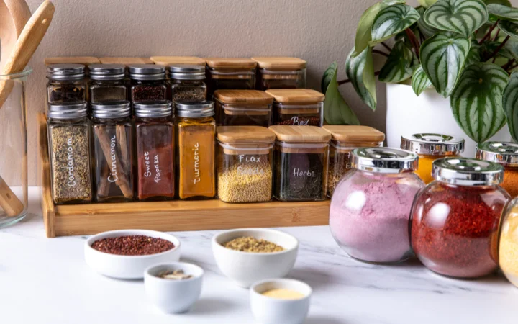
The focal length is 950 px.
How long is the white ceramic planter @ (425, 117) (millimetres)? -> About 151 millimetres.
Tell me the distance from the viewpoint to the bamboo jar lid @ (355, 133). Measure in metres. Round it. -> About 1.05 metres.
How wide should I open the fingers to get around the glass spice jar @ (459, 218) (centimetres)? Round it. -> About 8 centimetres.
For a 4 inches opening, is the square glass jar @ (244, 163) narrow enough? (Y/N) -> Y.
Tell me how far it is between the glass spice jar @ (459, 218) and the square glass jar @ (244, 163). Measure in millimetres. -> About 255 millimetres.
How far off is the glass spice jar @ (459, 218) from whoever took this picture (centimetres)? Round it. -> About 88 centimetres.
